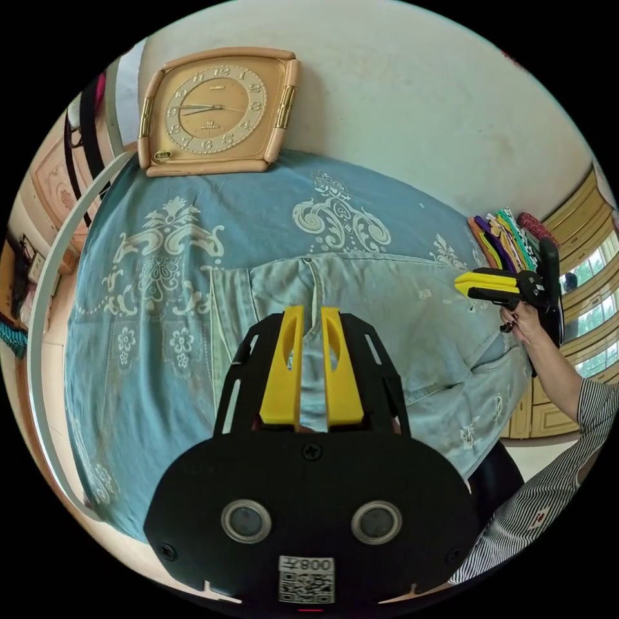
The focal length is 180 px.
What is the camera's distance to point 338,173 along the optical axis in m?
0.415

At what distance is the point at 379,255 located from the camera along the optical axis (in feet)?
1.104

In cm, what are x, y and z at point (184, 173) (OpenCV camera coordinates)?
(-29.4, -32.2, 27.5)

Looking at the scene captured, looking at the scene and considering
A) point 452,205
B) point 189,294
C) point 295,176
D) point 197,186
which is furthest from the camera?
point 452,205

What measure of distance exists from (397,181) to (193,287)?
2.316 ft

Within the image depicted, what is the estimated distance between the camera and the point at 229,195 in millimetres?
296

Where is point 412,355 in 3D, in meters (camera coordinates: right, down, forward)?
(0.174, 0.072, 0.282)

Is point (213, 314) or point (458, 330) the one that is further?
point (458, 330)

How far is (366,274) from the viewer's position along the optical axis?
29.9cm

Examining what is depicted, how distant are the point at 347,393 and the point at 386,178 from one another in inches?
27.00

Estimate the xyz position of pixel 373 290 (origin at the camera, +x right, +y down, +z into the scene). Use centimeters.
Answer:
(10.4, -4.0, 29.7)

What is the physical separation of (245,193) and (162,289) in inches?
9.70

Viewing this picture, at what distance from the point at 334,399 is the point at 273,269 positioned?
205 millimetres

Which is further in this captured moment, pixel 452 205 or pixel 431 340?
pixel 452 205

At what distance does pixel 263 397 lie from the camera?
6.7cm

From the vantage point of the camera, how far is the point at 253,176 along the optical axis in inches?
12.90

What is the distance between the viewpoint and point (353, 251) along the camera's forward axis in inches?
12.84

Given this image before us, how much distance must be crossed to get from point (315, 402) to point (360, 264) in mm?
231

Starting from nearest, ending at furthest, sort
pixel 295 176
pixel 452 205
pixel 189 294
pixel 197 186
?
pixel 189 294 < pixel 197 186 < pixel 295 176 < pixel 452 205

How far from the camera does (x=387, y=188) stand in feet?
1.504

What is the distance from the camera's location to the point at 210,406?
0.612ft

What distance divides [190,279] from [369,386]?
0.269 m

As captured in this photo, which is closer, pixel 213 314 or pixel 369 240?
pixel 213 314
